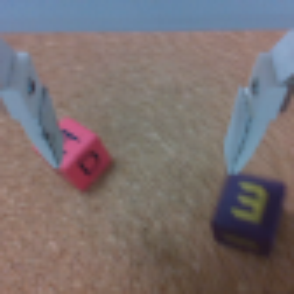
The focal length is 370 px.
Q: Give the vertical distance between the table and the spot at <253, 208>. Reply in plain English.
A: It's 3.4 cm up.
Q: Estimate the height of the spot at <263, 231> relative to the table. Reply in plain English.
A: It's 3.3 cm up.
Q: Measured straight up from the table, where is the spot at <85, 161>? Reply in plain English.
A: It's 2.2 cm up.
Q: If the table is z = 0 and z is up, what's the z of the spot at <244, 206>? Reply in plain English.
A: Its height is 3.5 cm.
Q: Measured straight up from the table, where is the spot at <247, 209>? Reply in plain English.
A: It's 3.5 cm up.
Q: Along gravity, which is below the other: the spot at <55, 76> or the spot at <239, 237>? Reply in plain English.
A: It's the spot at <55, 76>.
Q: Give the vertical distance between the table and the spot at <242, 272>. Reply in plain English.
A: It's 0.0 cm up.
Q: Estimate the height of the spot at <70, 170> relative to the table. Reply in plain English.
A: Its height is 2.5 cm.
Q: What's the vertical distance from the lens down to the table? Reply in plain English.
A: It's 23.2 cm up.
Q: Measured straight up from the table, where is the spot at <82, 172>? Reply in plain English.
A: It's 1.5 cm up.
